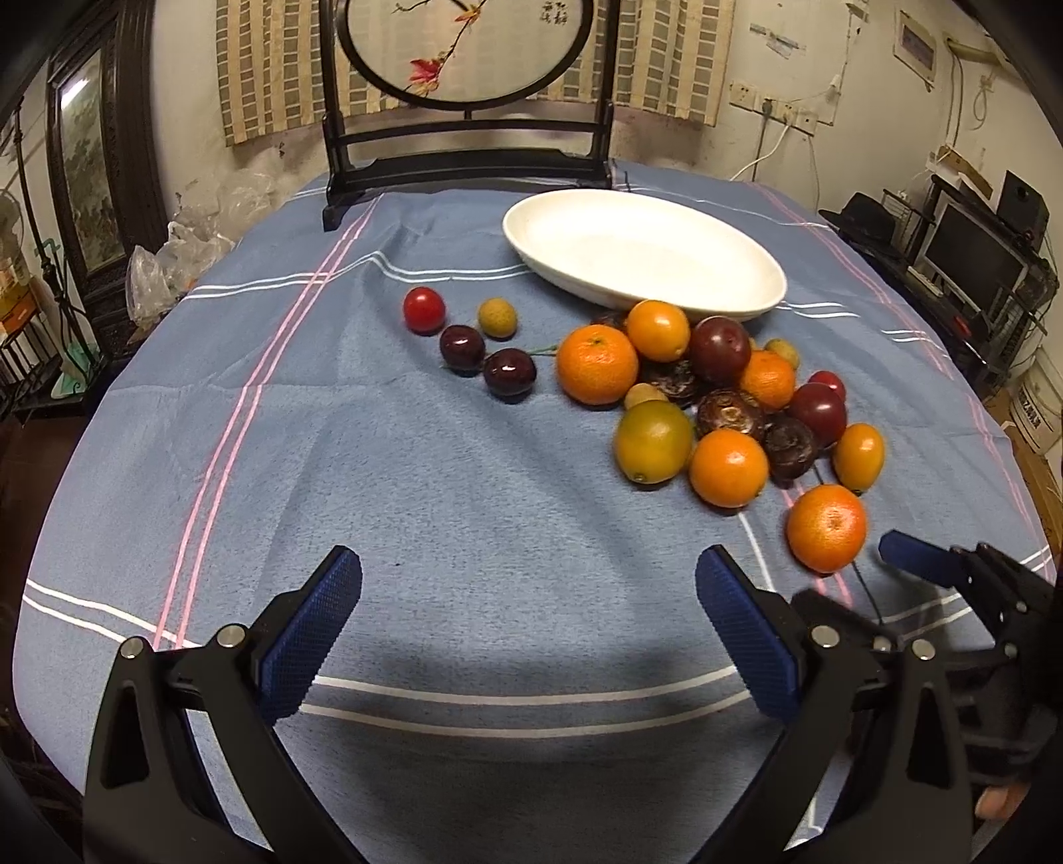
To grasp the red cherry tomato at column 423, row 310, what opening width is needed? In meters, please. Return JSON.
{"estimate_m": 0.028}

Estimate the true distance between the small tan fruit at column 497, row 318 and the white oval dish at column 664, row 232. In meters, please. Return JSON.
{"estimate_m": 0.245}

